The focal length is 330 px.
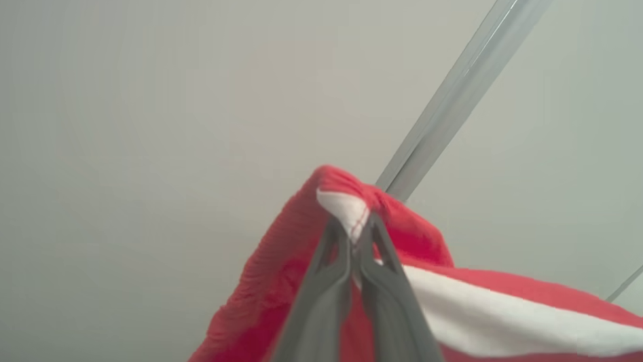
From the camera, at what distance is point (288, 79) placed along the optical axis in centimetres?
37.7

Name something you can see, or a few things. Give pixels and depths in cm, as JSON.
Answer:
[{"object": "pale wall", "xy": [130, 108], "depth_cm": 33.8}]

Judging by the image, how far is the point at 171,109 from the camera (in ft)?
1.158

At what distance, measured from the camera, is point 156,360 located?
20.60 inches

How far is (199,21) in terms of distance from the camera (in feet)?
1.051

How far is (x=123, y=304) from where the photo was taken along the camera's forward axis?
44.9 centimetres

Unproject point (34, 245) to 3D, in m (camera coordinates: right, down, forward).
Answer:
(-0.298, 0.068, 0.369)

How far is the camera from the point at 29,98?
0.305 meters

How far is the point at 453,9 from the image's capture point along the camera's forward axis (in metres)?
0.386

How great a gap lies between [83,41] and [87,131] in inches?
3.19

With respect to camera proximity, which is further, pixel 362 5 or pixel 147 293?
pixel 147 293

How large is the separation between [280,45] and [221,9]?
0.062 meters

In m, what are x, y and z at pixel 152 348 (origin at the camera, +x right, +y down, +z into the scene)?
(-0.249, 0.247, 0.505)

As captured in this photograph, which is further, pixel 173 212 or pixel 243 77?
pixel 173 212

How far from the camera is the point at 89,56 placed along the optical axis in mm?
305

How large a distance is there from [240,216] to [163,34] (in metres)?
0.225

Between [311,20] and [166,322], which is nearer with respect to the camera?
[311,20]

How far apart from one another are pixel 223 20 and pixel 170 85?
3.17 inches
